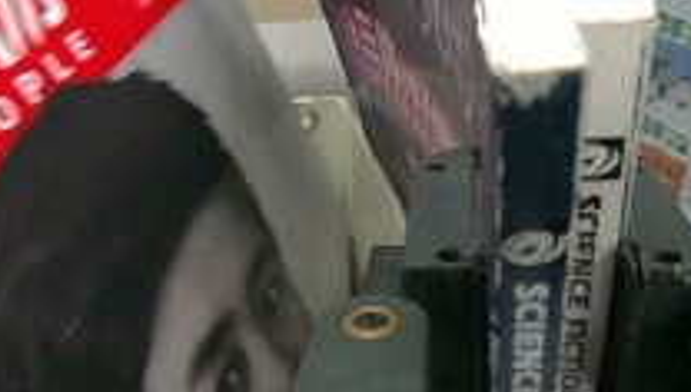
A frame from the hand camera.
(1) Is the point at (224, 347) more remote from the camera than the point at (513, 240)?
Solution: yes
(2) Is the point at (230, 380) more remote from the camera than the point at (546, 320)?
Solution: yes
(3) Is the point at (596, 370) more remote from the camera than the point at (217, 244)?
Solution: no
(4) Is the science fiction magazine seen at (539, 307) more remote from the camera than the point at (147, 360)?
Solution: no
